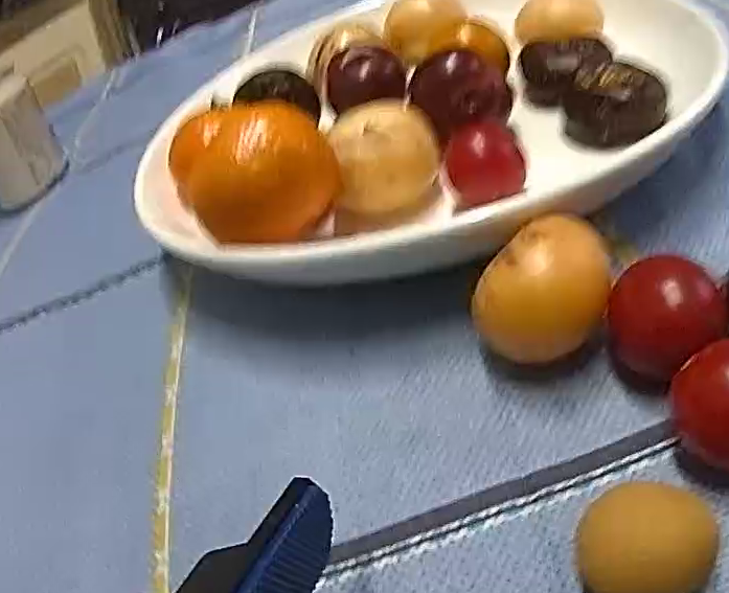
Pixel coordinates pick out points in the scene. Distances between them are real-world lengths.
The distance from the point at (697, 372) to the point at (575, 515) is 0.043 meters.
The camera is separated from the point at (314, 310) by 0.219 meters.
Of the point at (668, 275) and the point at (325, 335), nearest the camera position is the point at (668, 275).
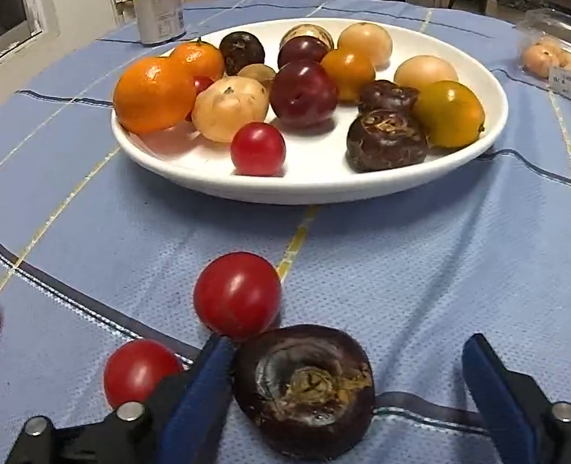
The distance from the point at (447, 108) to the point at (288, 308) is 0.126 meters.
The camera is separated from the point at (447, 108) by 0.163 meters.
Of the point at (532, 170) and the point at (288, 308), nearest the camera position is the point at (288, 308).
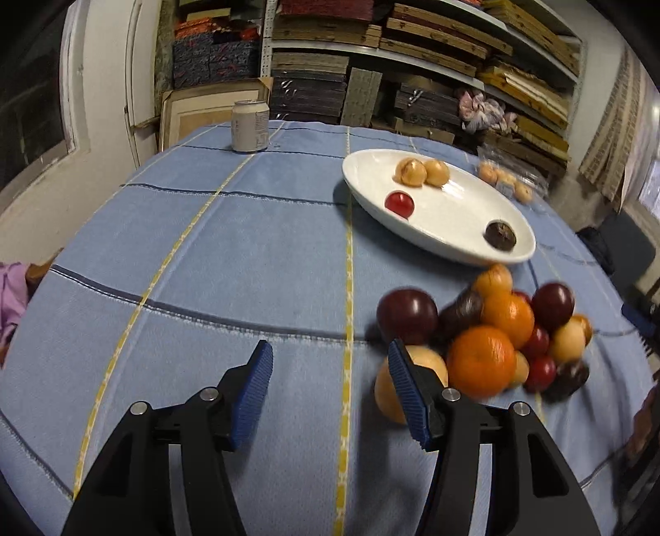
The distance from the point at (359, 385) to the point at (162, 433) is 0.111 meters.
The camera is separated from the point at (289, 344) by 0.155 meters.
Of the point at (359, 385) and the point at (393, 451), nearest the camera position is the point at (393, 451).
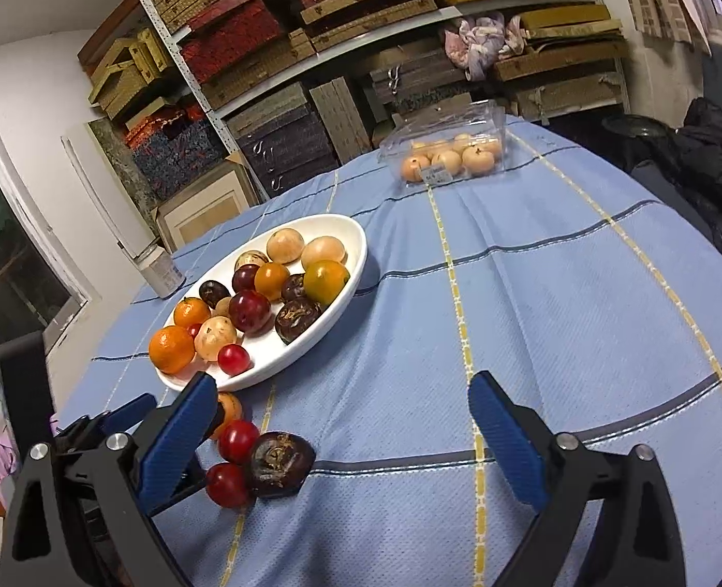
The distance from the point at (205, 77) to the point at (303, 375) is 1.356 meters.
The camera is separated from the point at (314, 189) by 0.585 meters.
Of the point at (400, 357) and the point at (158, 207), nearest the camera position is the point at (400, 357).
